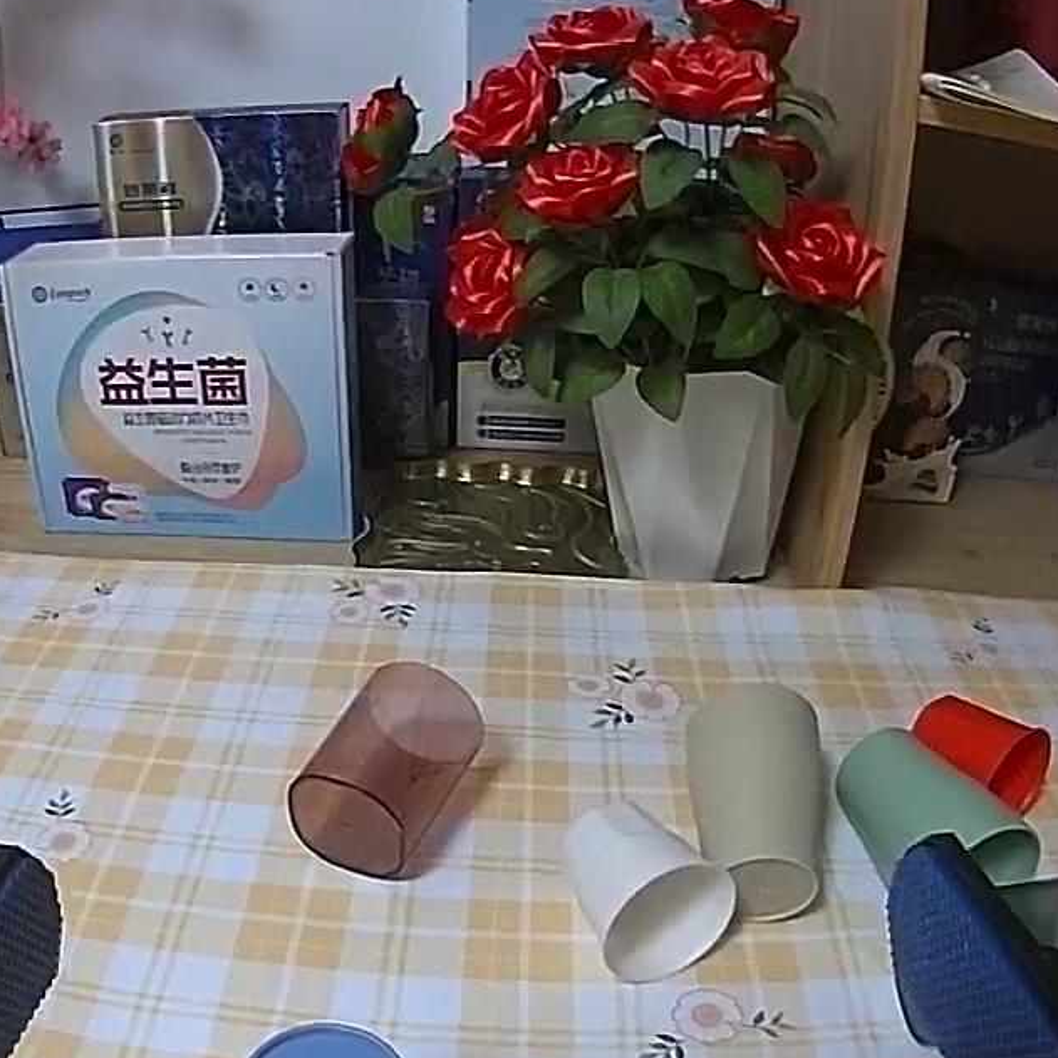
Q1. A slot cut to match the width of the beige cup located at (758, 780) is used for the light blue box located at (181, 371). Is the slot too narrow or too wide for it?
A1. Too narrow.

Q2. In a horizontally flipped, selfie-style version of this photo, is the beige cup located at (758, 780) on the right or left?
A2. Left.

